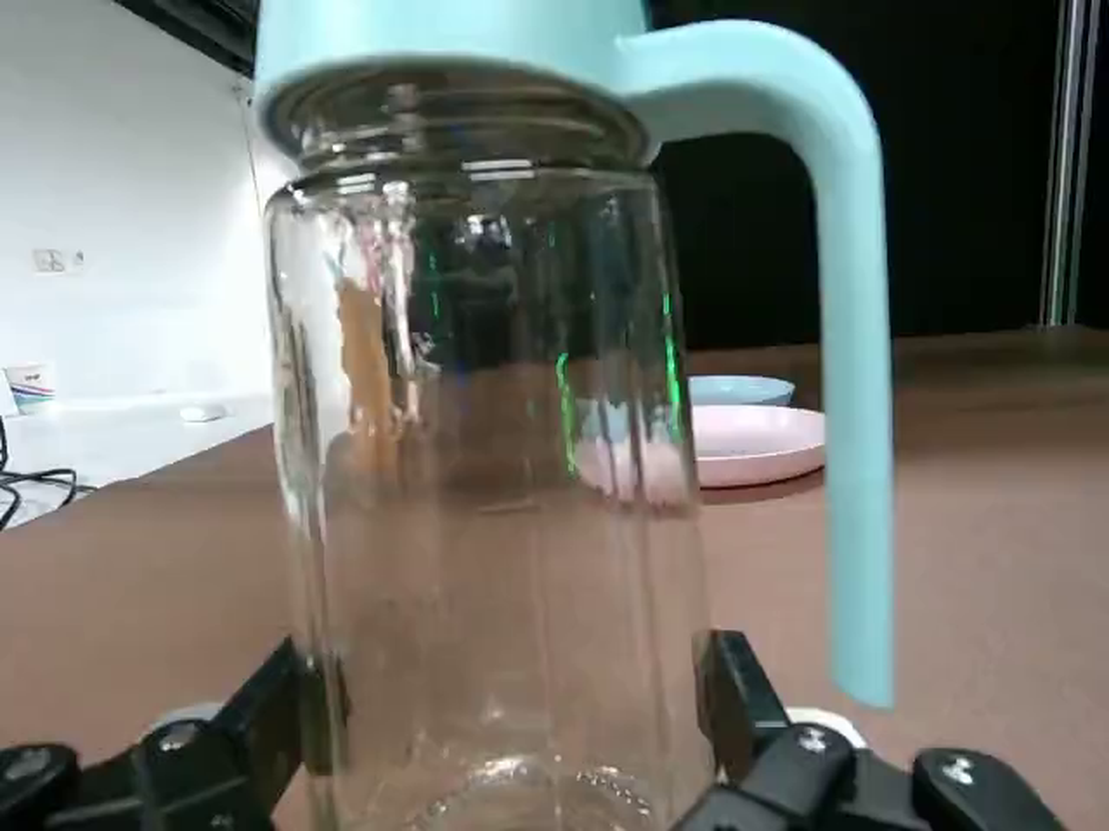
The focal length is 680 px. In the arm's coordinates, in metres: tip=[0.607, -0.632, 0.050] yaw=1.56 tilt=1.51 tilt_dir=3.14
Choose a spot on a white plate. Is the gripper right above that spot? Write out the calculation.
White plate: at (745, 437)
Spot straight below the gripper: (543, 829)
Offset right in the image ≈ 0.144 m
Offset up in the image ≈ 0.370 m
Image right, in the arm's axes = (cos(yaw), sin(yaw)) = (cos(1.56), sin(1.56)) = (0.011, 1.000)
Image up, in the arm's axes = (-sin(yaw), cos(yaw)) = (-1.000, 0.011)
Move = offset right × image right + offset up × image up = 0.144 × (0.011, 1.000) + 0.370 × (-1.000, 0.011) = (-0.368, 0.148) m
New position = tip + move = (0.607, -0.632) + (-0.368, 0.148) = (0.239, -0.484) m
Length of the move = √((-0.368)² + 0.148²) = 0.397 m
Lined up (within 0.02 m)? 0.397 ≥ 0.02, so no
